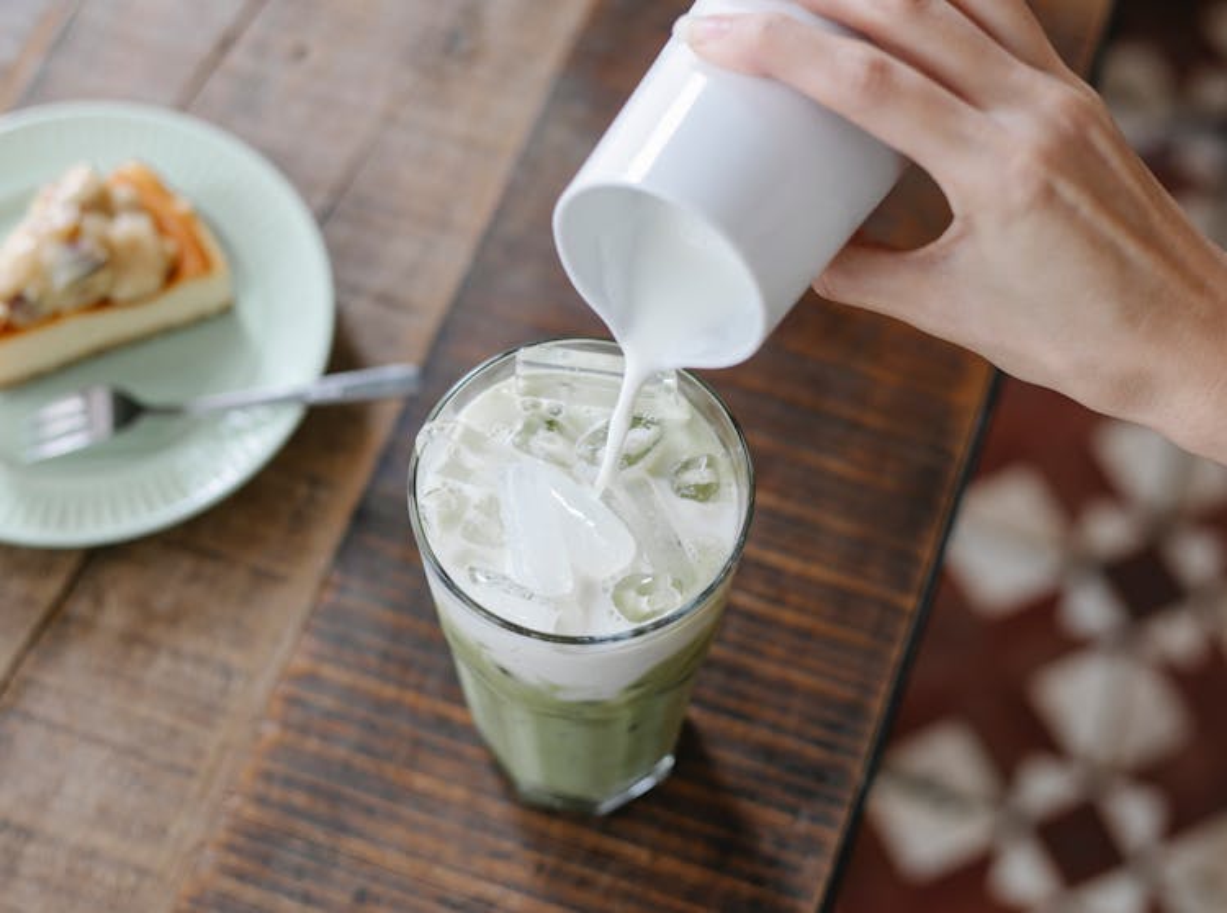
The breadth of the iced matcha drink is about 8.2 centimetres.
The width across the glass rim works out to 8.4 centimetres.
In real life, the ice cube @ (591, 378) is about 4.7 centimetres long.
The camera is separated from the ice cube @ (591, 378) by 57.7 centimetres.
